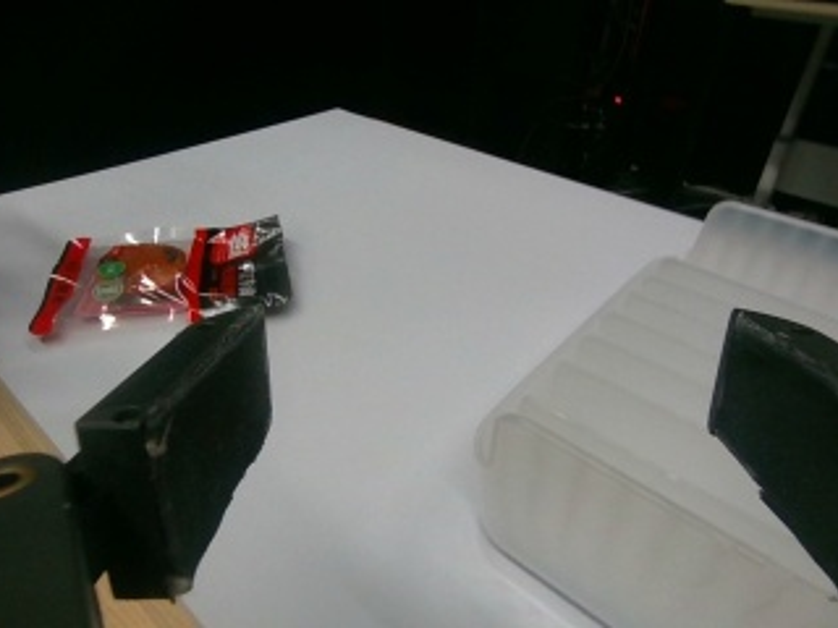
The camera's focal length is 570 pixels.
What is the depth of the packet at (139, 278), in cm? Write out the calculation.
True span ~ 15.5 cm
Opposite edges: (46, 288), (286, 263)
Span in the image = sqrt((286 - 46)**2 + (288 - 263)**2) = 241 px
Depth = focal length * true span / span in the image = 570 * 15.5 / 241 = 36.7 cm
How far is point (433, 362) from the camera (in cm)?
34.6
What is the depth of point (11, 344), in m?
0.348
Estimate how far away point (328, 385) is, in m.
0.327
